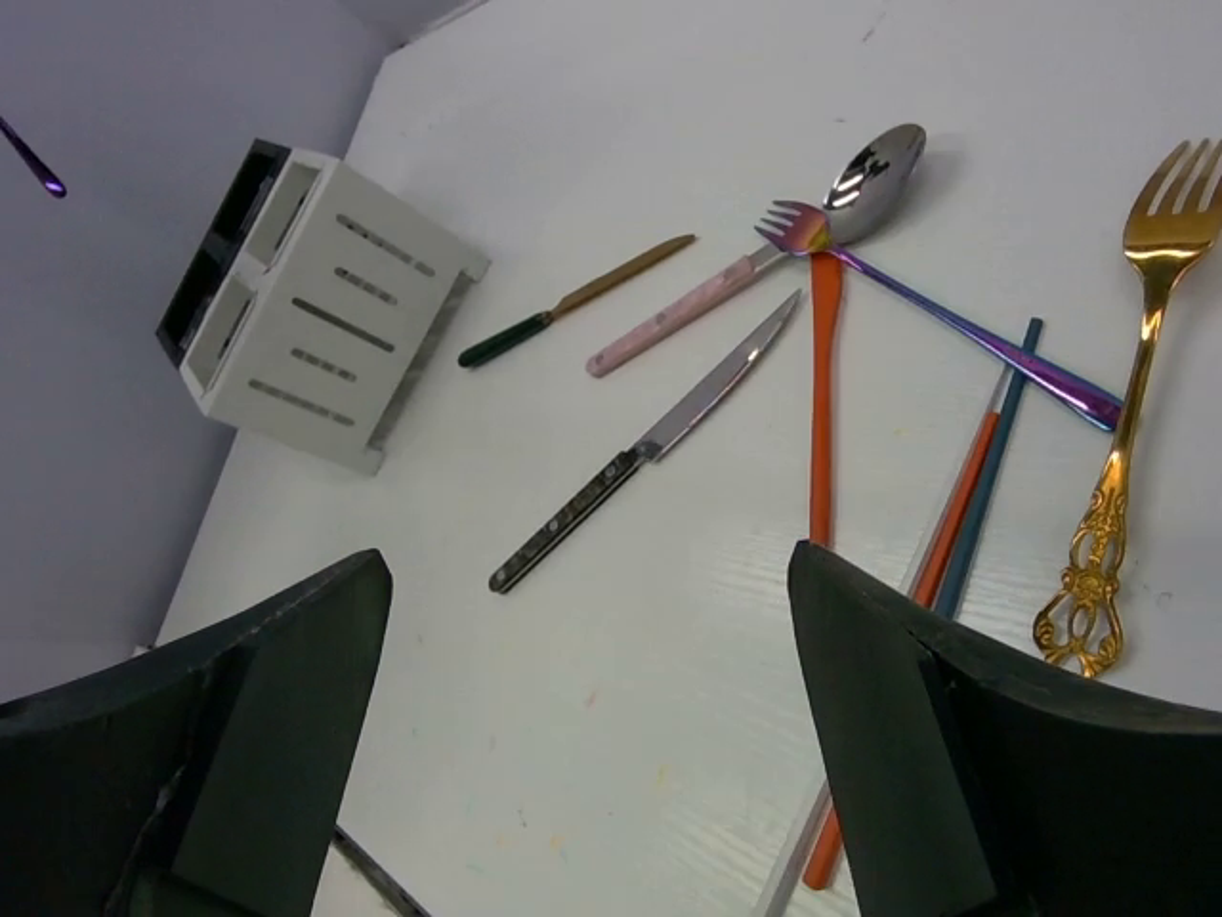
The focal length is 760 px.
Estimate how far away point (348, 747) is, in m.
0.125
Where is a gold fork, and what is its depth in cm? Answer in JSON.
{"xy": [1169, 234], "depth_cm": 24.0}
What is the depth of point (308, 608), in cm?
11.0
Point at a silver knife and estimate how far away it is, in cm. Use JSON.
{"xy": [728, 373], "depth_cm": 37.1}
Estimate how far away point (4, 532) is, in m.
0.691
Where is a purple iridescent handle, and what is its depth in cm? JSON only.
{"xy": [1072, 390], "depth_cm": 26.5}
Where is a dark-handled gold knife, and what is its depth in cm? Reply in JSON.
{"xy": [489, 348], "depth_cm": 51.2}
